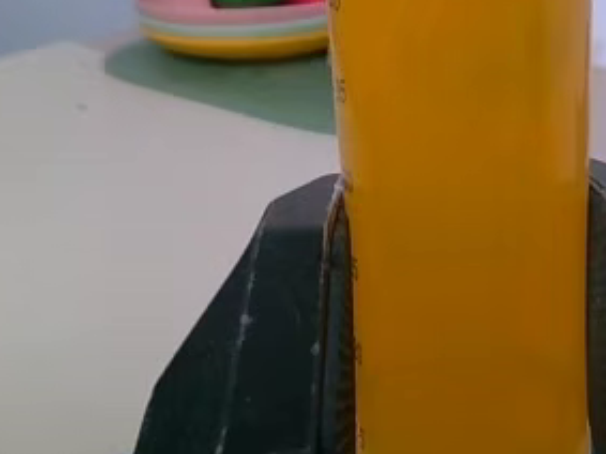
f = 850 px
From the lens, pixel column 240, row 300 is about 7.1 cm away.
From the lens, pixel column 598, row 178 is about 8.4 cm away.
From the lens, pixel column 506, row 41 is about 7.2 cm away.
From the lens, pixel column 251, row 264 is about 7.5 cm away.
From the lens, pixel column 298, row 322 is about 6.8 cm away.
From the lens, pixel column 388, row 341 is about 8.3 cm away.
